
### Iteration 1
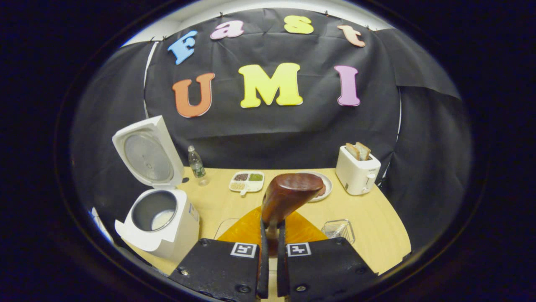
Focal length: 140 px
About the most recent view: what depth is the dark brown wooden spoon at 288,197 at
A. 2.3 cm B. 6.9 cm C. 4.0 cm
B. 6.9 cm
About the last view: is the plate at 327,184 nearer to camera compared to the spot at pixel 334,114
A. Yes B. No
A. Yes

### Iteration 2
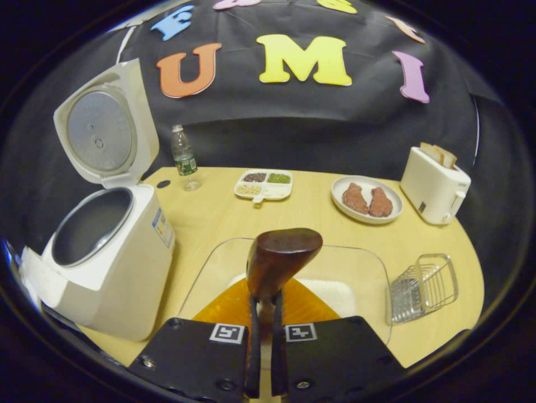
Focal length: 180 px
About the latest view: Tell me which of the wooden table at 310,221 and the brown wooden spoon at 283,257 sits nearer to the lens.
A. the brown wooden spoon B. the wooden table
A. the brown wooden spoon
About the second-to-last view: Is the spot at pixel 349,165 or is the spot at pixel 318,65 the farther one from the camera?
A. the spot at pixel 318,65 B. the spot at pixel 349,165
A. the spot at pixel 318,65
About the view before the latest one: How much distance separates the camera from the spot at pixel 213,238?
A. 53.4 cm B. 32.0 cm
B. 32.0 cm
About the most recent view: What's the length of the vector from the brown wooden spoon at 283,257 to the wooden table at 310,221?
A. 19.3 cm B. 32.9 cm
B. 32.9 cm
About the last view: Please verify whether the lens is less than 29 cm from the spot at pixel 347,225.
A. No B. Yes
A. No
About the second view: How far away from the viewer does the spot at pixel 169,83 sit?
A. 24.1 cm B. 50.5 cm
B. 50.5 cm
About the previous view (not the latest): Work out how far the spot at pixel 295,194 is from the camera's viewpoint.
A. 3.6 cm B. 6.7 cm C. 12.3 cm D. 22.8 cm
B. 6.7 cm
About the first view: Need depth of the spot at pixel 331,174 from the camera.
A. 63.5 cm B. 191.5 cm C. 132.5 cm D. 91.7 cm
A. 63.5 cm
